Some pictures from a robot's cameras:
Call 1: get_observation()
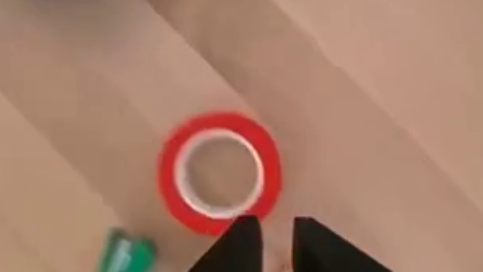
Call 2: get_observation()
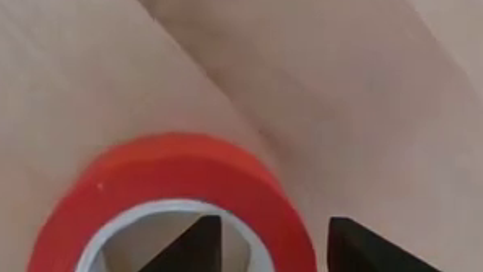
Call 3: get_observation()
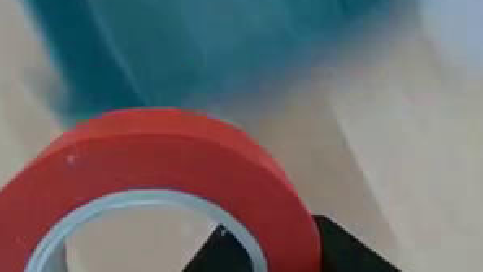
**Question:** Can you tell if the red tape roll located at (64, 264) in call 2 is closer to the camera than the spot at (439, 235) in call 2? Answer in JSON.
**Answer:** {"estimate": true}

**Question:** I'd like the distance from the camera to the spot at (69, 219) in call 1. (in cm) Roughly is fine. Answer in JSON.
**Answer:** {"estimate_cm": 29}

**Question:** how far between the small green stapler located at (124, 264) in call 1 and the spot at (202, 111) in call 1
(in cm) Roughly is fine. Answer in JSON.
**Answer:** {"estimate_cm": 9}

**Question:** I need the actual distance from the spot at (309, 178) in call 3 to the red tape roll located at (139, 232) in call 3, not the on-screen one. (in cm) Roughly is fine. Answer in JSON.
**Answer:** {"estimate_cm": 9}

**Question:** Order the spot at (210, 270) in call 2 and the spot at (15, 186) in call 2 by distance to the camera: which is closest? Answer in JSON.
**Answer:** {"estimate": "spot at (210, 270) in call 2"}

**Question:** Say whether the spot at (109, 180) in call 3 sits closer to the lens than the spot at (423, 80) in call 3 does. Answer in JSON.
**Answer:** {"estimate": true}

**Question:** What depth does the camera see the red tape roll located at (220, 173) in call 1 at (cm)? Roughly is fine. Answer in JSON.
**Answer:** {"estimate_cm": 28}

